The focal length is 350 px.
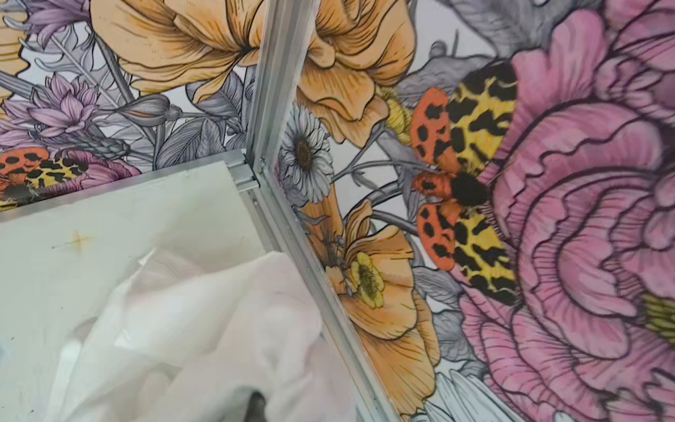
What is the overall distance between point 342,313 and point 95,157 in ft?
1.204

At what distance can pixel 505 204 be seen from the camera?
257mm

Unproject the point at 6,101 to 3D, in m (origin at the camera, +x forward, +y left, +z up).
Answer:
(0.271, 0.305, 0.095)

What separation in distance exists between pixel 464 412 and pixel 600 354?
0.150m

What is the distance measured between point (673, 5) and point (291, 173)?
389 mm

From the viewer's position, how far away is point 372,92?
0.324m

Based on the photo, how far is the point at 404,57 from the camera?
0.938 feet

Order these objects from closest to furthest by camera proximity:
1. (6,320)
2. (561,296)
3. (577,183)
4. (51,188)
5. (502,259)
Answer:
(577,183) < (561,296) < (502,259) < (6,320) < (51,188)

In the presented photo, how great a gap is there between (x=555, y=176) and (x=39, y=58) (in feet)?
1.309

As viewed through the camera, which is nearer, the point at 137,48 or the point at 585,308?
the point at 585,308

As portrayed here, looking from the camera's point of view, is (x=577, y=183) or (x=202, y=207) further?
(x=202, y=207)

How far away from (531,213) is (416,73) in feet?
0.400

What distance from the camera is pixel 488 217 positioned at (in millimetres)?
271

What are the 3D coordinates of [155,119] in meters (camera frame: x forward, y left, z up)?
(0.390, 0.222, 0.103)

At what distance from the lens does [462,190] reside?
11.06 inches

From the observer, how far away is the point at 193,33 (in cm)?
33.4

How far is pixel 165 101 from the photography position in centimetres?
37.8

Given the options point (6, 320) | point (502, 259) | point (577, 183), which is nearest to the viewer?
point (577, 183)

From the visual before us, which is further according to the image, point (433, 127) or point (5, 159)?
point (5, 159)

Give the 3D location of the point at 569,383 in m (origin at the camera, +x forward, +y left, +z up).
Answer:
(0.260, -0.146, -0.104)

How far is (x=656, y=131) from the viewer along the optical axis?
189mm

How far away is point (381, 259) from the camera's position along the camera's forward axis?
1.267 ft

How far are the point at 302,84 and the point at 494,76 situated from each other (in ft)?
0.745
